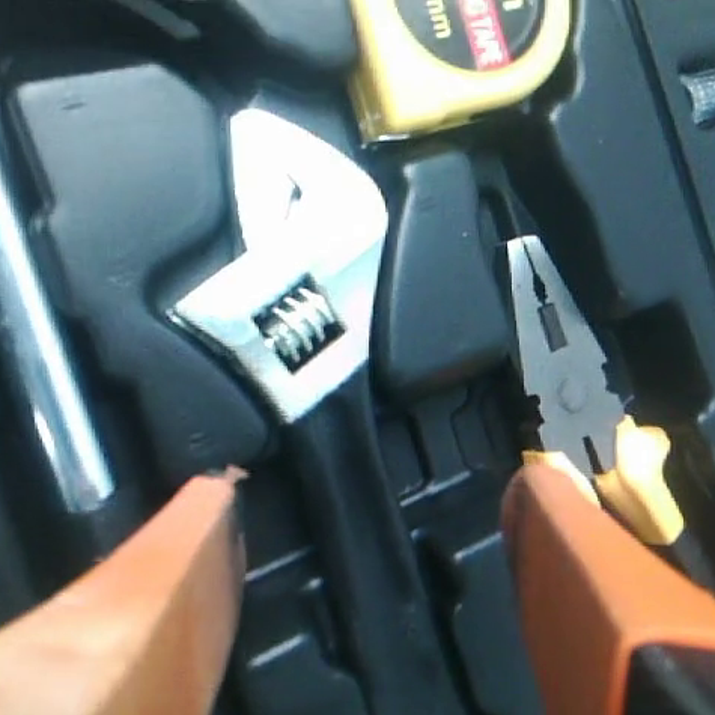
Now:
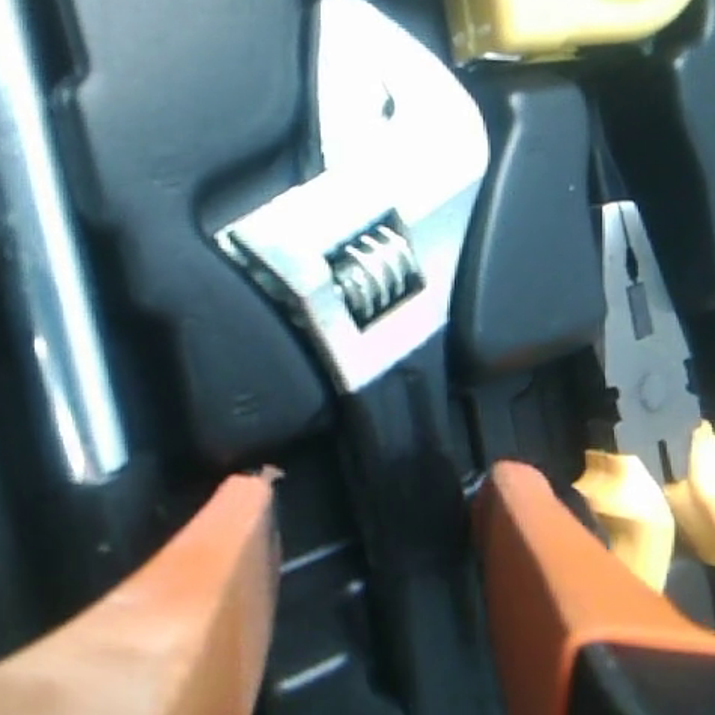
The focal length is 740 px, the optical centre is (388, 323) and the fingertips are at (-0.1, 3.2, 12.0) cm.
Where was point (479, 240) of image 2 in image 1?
[387, 287]
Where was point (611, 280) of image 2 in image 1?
[521, 304]
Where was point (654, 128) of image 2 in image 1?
[548, 169]
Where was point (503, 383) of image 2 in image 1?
[439, 400]
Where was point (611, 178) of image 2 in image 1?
[523, 212]
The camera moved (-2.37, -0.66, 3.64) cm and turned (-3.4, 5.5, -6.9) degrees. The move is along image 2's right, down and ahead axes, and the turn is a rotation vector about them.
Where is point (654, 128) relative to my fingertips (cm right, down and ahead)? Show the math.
Match in image 1: (548, 169)
Lens distortion: small
Corrected for the turn = (548, 169) rotated by (3.4, -5.5, 6.9) degrees = (496, 142)
Disparity in x = 496 − 654 = -158 px
Pixels from centre = 496 − 388 = 108 px
Depth = (focal length × move right − pixels from centre × move ahead) ÷ disparity = (740 × (-2.37) − 108 × 3.64) ÷ (-158) = (-1753.8 − 393.12) ÷ (-158) = -2146.92 ÷ (-158) = 13.6 cm
Right of the camera = (x − centre x) × depth ÷ focal length = (654 − 388) × 13.6 ÷ 740 = 4.9 cm
Down from the camera = (y − centre y) × depth ÷ focal length = (128 − 323) × 13.6 ÷ 740 = -3.6 cm
Offset = (right, down, depth) − fingertips = (4.9, -3.6, 13.6) − (-0.1, 3.2, 12.0) = (5.0, -6.8, 1.6) cm
Is that point where the fingertips would close? no
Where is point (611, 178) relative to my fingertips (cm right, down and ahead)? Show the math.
Match in image 1: (523, 212)
Lens distortion: small
Corrected for the turn = (523, 212) rotated by (3.4, -5.5, 6.9) degrees = (467, 181)
Disparity in x = 467 − 611 = -144 px
Pixels from centre = 467 − 388 = 79 px
Depth = (focal length × move right − pixels from centre × move ahead) ÷ disparity = (740 × (-2.37) − 79 × 3.64) ÷ (-144) = (-1753.8 − 287.56) ÷ (-144) = -2041.36 ÷ (-144) = 14.2 cm
Right of the camera = (x − centre x) × depth ÷ focal length = (611 − 388) × 14.2 ÷ 740 = 4.3 cm
Down from the camera = (y − centre y) × depth ÷ focal length = (178 − 323) × 14.2 ÷ 740 = -2.8 cm
Offset = (right, down, depth) − fingertips = (4.3, -2.8, 14.2) − (-0.1, 3.2, 12.0) = (4.4, -6.0, 2.2) cm
Is that point where the fingertips would close? no
